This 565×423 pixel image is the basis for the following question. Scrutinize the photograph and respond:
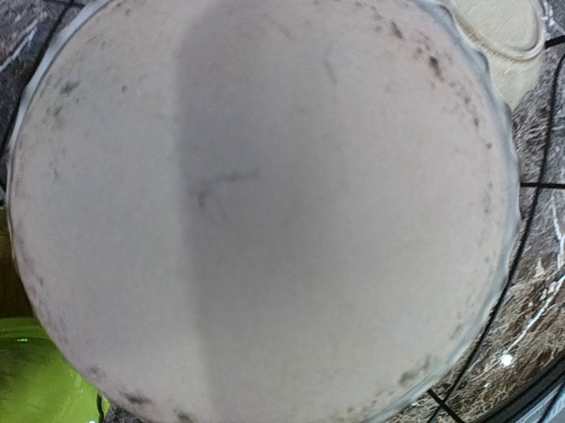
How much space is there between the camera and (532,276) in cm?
17.9

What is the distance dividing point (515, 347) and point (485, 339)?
47 millimetres

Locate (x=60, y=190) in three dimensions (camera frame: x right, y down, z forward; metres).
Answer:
(-0.040, -0.004, 0.047)

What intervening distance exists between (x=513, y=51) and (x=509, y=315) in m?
0.201

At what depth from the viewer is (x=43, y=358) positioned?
9.8 centimetres

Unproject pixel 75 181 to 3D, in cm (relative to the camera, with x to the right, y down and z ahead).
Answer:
(-3.6, -0.6, 4.7)

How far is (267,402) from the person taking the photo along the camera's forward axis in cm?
4.4

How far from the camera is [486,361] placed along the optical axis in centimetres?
18.2

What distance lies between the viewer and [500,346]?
7.16 inches

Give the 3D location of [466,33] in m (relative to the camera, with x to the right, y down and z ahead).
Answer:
(0.062, -0.058, 0.073)

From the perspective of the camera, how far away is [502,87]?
80mm

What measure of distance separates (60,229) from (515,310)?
277mm

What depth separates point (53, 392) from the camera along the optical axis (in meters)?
0.107

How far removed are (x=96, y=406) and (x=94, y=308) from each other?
0.488ft

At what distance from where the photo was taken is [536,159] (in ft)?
0.561

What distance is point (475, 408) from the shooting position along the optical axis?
7.33 inches

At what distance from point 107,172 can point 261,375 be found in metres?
0.043

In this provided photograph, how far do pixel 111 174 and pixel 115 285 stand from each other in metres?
0.019
